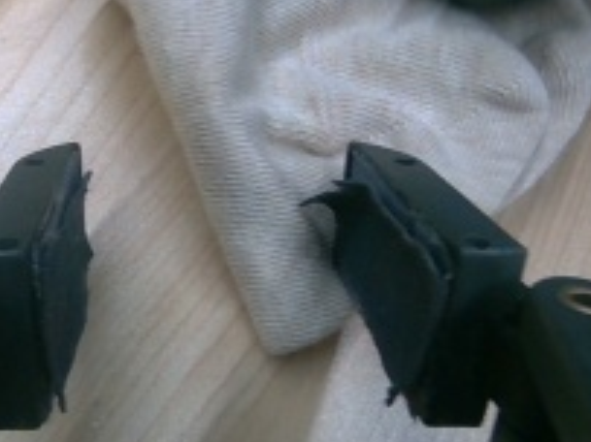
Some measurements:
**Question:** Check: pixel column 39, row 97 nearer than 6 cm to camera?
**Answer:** no

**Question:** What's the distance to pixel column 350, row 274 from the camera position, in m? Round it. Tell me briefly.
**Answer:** Looking through the camera, pixel column 350, row 274 is about 0.09 m away.

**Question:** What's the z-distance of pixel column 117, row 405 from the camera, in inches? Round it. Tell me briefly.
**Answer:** Pixel column 117, row 405 has a depth from the camera of 4 in.

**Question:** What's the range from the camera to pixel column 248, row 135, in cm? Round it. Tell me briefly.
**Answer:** From where the picture was taken, pixel column 248, row 135 is about 10 cm away.

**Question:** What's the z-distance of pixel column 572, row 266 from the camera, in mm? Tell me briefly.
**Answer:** The camera sees pixel column 572, row 266 at a depth of 133 mm.

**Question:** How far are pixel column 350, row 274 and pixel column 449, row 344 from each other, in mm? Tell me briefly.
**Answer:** A string stretched from pixel column 350, row 274 to pixel column 449, row 344 would measure 23 mm.

